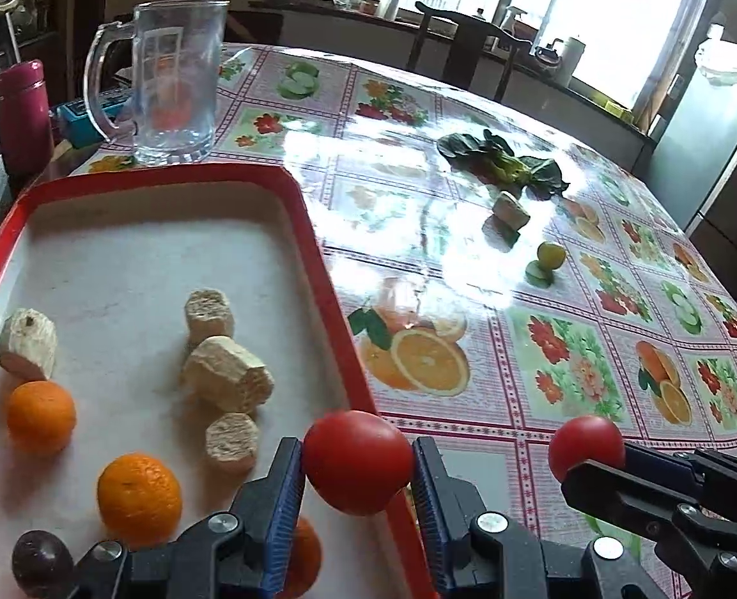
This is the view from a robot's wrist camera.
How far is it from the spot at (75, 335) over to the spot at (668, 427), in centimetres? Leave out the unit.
41.7
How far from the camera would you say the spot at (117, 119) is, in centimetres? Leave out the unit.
31.7
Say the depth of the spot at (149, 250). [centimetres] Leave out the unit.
22.4
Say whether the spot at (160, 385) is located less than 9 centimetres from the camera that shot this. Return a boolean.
false
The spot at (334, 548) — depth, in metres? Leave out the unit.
0.135
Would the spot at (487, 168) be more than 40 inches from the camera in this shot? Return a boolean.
false
